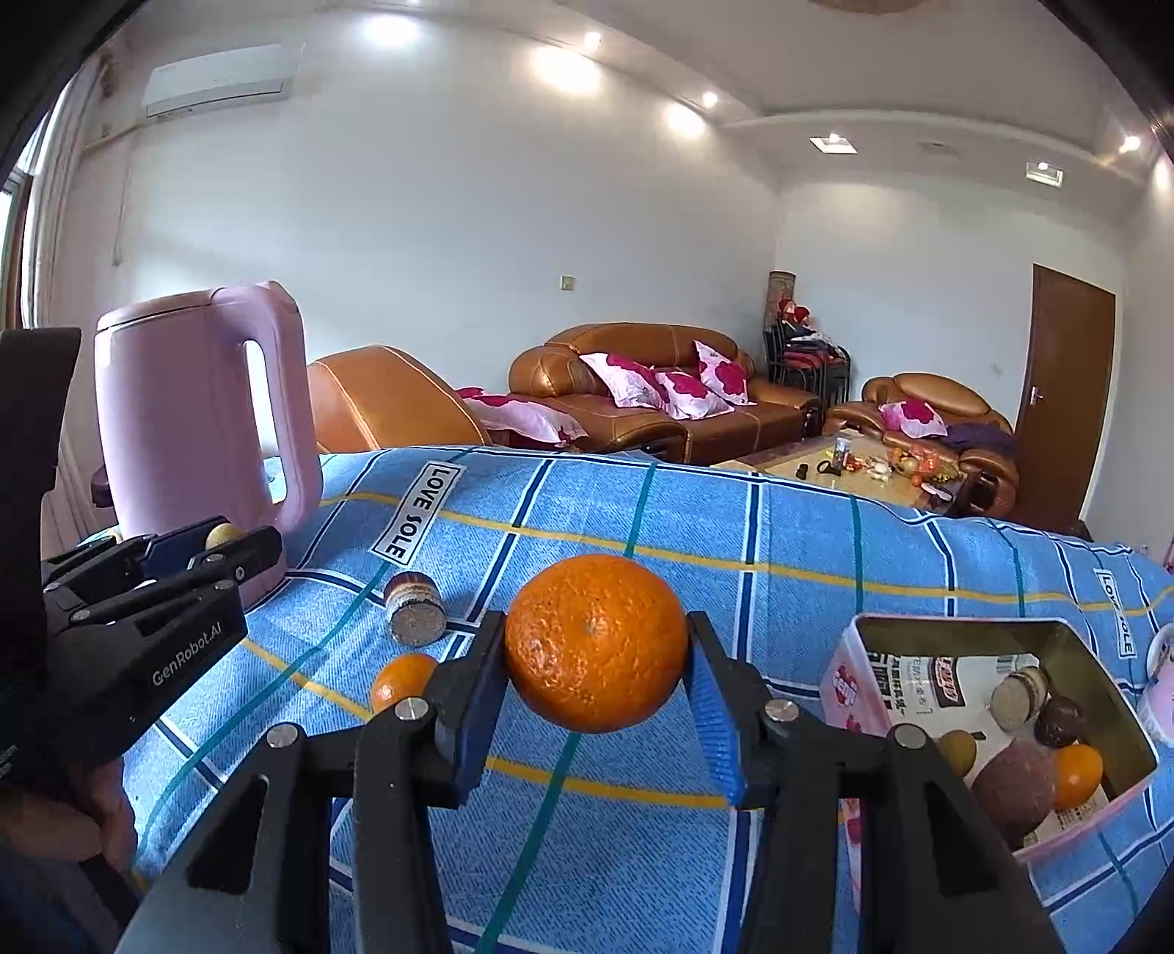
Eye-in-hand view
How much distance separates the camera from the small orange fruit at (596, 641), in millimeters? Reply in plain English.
The depth of the small orange fruit at (596, 641) is 96 millimeters.
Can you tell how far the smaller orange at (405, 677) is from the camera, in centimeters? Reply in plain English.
Seen from the camera, the smaller orange at (405, 677) lies at a depth of 17.8 centimeters.
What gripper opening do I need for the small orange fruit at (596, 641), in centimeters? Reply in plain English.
Width-wise, the small orange fruit at (596, 641) comes in at 4.3 centimeters.
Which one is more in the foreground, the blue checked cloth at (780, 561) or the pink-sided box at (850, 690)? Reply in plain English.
Between the blue checked cloth at (780, 561) and the pink-sided box at (850, 690), the one that comes first in depth is the pink-sided box.
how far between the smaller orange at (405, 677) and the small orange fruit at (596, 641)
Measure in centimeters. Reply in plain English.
Going straight from the smaller orange at (405, 677) to the small orange fruit at (596, 641) covers 12.6 centimeters.
